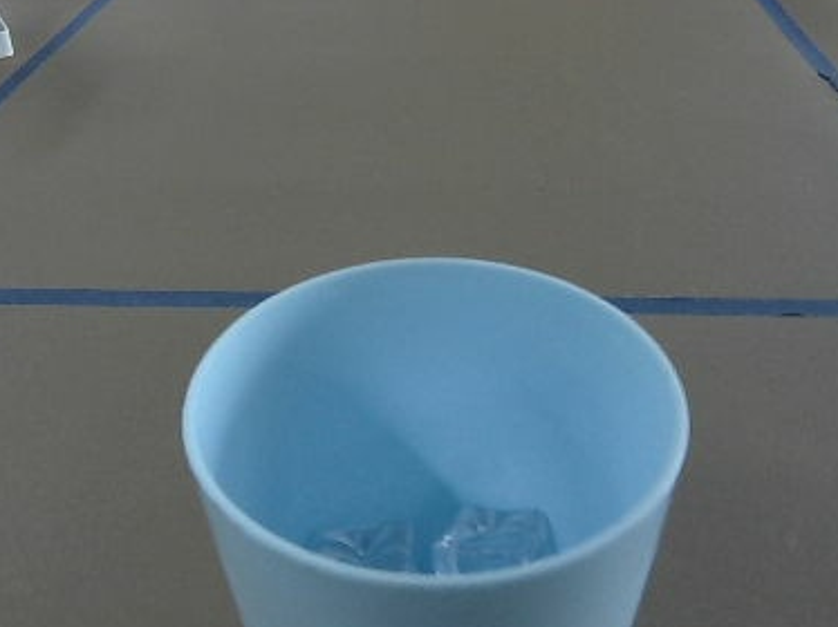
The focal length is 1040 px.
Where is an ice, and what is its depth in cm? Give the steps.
Location: (485, 540)
Endpoints: (435, 539), (554, 539)
Size in the image = 554 - 435 = 119 px
Real size ~ 2.3 cm
Distance = focal length * real size / size in the image = 1040 * 2.3 / 119 = 20.1 cm
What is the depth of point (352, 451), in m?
0.204
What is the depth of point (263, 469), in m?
0.188
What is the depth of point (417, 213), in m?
0.395
